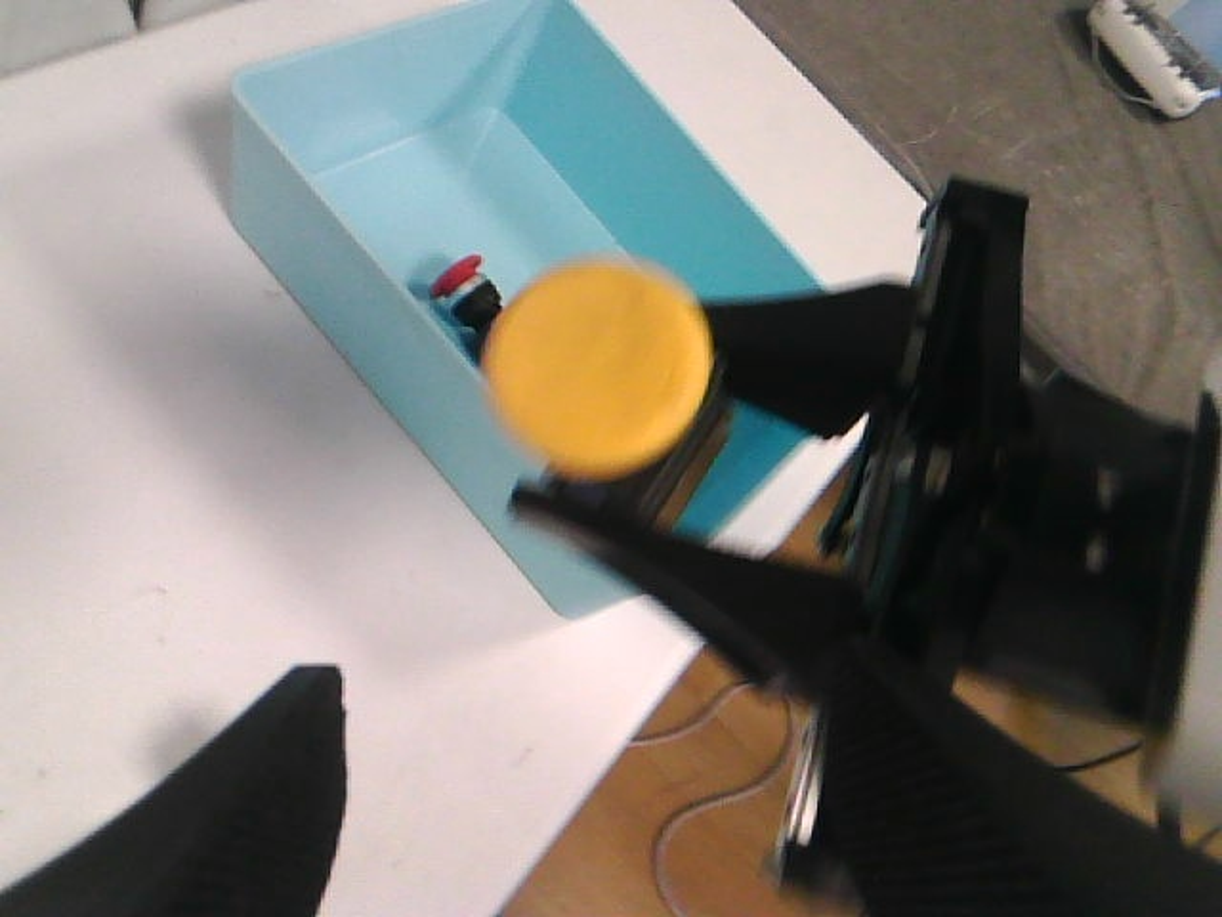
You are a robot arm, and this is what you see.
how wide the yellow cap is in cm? That'd be about 4.0 centimetres.
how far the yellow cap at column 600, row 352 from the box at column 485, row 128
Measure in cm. Around 54.0 centimetres, point to point.
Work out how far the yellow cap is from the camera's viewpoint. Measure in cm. 16.8 centimetres.
